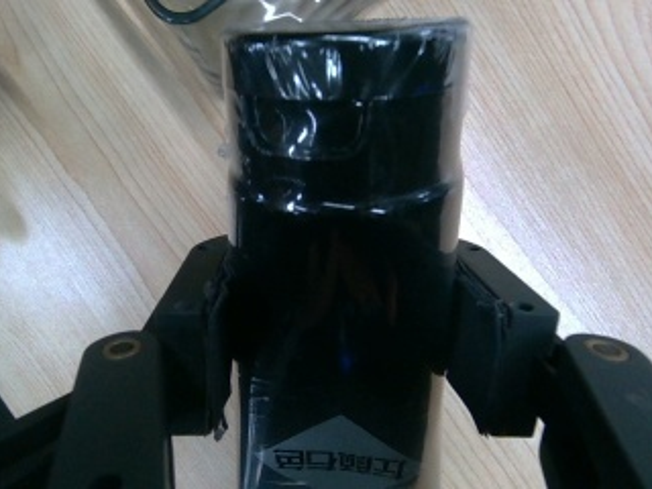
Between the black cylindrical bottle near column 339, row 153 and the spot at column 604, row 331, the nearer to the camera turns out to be the black cylindrical bottle near column 339, row 153.
